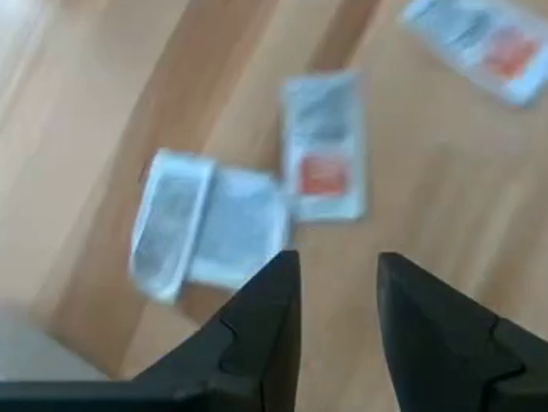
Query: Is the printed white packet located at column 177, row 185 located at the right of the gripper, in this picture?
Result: no
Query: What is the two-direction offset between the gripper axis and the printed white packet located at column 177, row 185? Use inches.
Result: Shift 2.6 in to the left and 0.8 in down.
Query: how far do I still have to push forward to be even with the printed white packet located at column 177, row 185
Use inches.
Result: Something like 4.8 in.
